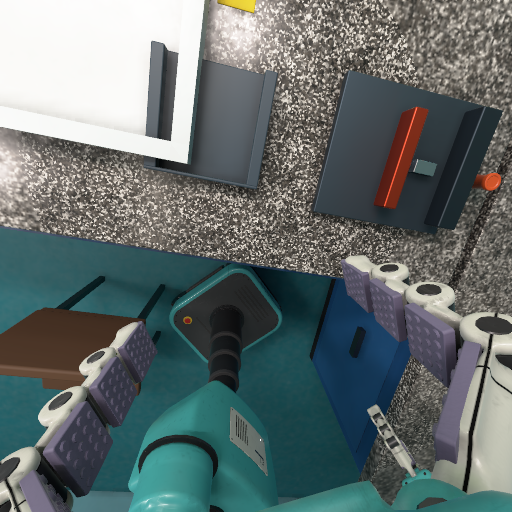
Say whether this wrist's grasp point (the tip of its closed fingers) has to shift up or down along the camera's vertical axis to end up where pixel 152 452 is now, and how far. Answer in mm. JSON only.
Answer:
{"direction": "down", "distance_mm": 380}

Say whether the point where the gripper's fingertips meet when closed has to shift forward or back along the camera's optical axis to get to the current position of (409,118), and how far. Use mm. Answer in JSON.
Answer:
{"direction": "forward", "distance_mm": 366}

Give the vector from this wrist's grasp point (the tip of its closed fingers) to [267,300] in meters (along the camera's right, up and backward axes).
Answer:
(0.070, -0.220, -1.279)

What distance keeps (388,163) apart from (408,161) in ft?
0.135

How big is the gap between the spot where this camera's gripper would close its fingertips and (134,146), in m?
0.484

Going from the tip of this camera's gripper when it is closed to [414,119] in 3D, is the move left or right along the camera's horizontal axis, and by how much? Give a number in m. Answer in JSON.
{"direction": "right", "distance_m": 0.320}

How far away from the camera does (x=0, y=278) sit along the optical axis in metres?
1.509

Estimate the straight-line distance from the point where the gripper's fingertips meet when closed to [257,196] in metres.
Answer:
0.480

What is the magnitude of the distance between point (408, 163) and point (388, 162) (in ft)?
0.140

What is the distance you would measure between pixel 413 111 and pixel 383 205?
0.186 meters

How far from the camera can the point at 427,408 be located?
2.805ft

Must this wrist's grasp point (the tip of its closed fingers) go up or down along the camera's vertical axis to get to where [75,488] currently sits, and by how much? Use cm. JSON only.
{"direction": "down", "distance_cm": 4.5}

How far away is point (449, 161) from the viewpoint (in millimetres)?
571

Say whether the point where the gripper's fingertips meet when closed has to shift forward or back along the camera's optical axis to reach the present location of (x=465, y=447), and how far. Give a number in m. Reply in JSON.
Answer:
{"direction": "back", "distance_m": 0.096}

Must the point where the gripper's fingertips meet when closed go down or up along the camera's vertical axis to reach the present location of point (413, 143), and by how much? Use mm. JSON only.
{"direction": "up", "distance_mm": 258}

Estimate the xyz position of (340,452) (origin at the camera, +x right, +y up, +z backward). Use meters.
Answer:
(0.721, -1.677, -2.169)

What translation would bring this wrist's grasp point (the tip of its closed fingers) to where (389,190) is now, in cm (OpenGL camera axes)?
(29.1, 16.9, -39.6)

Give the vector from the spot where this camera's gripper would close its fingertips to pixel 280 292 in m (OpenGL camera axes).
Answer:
(0.167, -0.212, -1.535)

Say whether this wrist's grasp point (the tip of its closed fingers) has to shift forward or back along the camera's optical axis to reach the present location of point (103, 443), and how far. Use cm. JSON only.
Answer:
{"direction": "back", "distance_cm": 5.3}

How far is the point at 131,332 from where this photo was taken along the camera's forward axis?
0.437 feet
